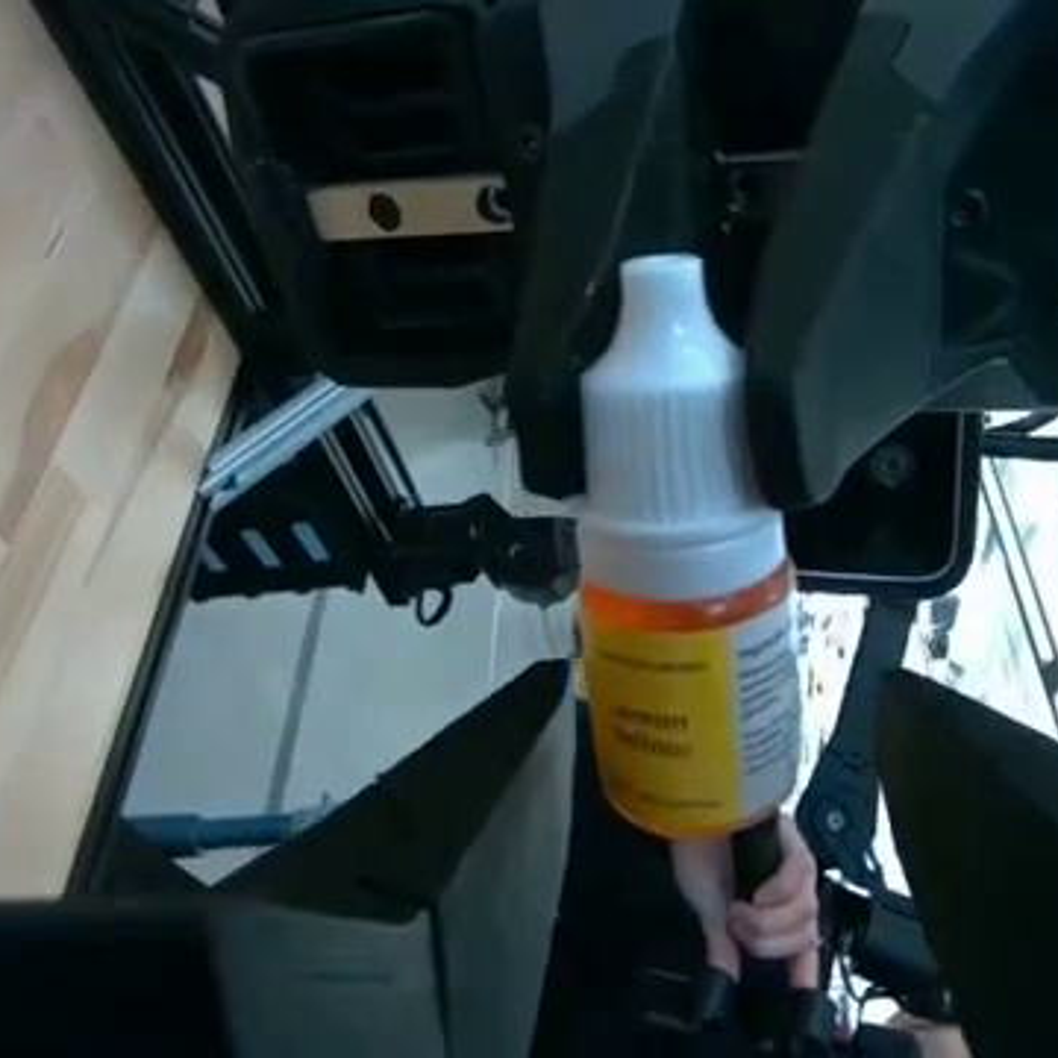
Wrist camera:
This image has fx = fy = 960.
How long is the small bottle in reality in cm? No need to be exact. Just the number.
5
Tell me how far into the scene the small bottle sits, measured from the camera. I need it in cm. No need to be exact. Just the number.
7
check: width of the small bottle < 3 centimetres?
yes
